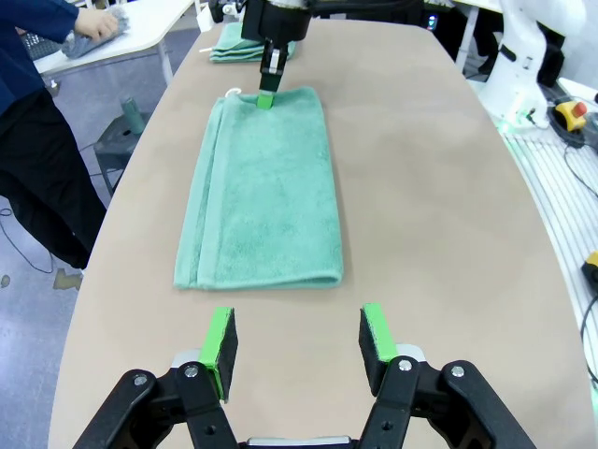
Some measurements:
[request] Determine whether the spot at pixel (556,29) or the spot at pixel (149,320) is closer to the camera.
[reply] The spot at pixel (149,320).
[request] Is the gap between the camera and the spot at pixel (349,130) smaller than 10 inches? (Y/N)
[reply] N.
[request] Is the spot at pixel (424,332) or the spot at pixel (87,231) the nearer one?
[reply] The spot at pixel (424,332).
